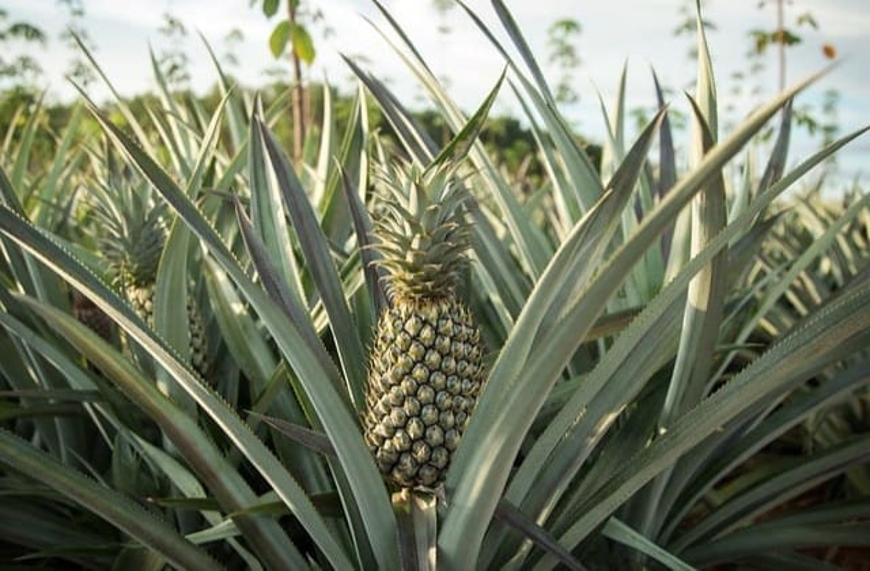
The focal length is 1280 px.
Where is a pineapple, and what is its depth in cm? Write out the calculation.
Pixel: (420, 329)
Opposite edges: (415, 487), (426, 171)
Span in pixels = sqrt((426 - 415)**2 + (487 - 171)**2) = 316 px
True span ~ 29.4 cm
Distance from the camera = focal length * true span / span in pixels = 1280 * 29.4 / 316 = 119.1 cm
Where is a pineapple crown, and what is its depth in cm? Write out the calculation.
Pixel: (422, 230)
Opposite edges: (419, 165), (423, 298)
Span in pixels = sqrt((423 - 419)**2 + (298 - 165)**2) = 133 px
True span ~ 12.4 cm
Distance from the camera = focal length * true span / span in pixels = 1280 * 12.4 / 133 = 119.3 cm
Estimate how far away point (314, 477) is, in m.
1.36
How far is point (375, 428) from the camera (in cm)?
120.5
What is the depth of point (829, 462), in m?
1.42
